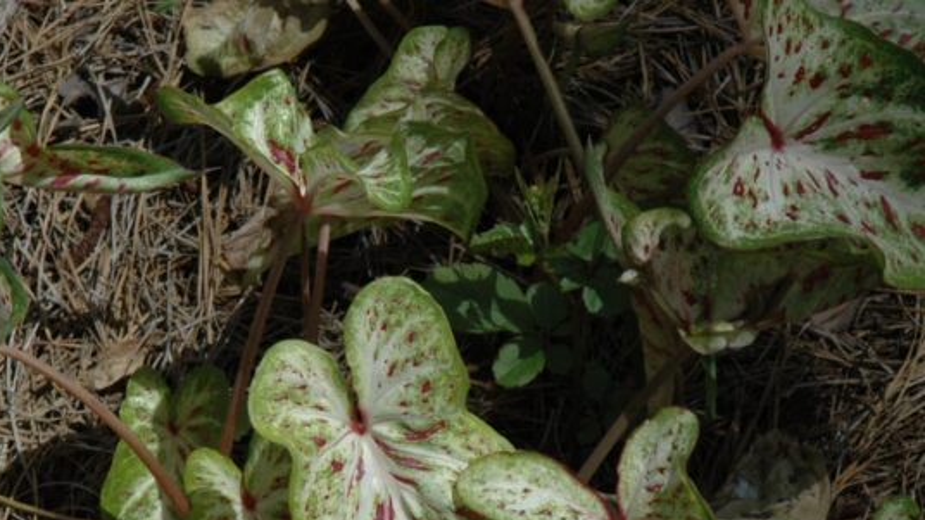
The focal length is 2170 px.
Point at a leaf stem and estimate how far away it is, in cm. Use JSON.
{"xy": [254, 344], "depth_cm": 87.9}
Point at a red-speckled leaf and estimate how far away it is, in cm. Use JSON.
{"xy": [394, 493], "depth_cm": 80.7}
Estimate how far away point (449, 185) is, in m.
0.888
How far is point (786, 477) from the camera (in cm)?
94.4
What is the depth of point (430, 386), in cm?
80.8
